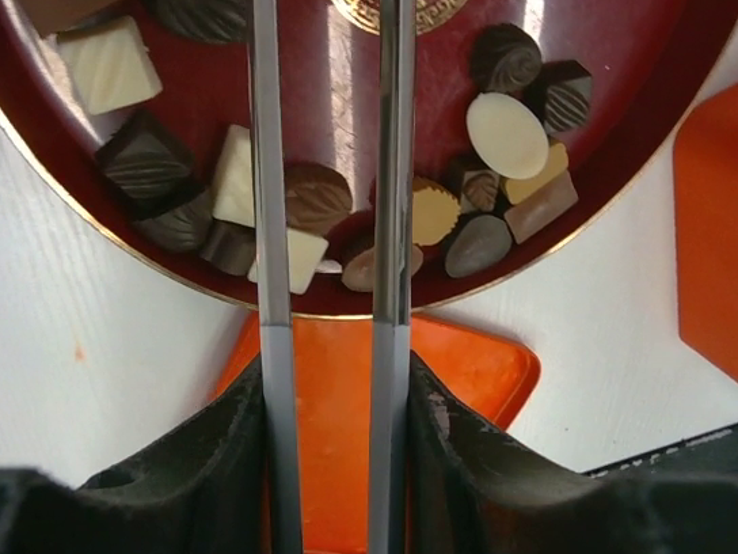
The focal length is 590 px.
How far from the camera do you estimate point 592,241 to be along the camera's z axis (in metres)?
0.33

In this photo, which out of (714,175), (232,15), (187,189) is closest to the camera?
(232,15)

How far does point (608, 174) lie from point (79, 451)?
0.29m

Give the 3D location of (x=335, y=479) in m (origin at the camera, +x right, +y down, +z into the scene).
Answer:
(-0.020, 0.121, 0.347)

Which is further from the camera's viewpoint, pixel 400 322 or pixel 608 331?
pixel 608 331

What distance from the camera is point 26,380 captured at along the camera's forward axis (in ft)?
0.82

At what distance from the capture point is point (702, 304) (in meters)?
0.36

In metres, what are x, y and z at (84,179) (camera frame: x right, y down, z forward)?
(-0.100, -0.034, 0.201)

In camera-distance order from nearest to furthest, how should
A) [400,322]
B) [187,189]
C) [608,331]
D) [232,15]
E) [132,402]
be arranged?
[400,322] → [232,15] → [187,189] → [132,402] → [608,331]

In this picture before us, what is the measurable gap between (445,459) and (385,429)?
0.03m

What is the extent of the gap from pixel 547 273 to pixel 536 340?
0.05 m

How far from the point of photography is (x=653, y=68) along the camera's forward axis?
27.6 centimetres

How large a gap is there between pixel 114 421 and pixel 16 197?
0.389 ft

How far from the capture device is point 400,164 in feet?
0.35

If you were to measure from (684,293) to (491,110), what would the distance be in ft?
0.68

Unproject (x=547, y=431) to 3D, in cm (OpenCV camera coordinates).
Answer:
(12.2, 10.6, 40.6)

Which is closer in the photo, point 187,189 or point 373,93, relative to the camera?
point 187,189

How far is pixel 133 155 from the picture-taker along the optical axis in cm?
20.2

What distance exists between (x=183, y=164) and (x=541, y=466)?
0.17 metres

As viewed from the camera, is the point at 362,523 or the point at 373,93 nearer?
the point at 373,93

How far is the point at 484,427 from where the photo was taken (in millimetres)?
94

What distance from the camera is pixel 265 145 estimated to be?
10.5 cm

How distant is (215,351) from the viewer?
27.8 cm
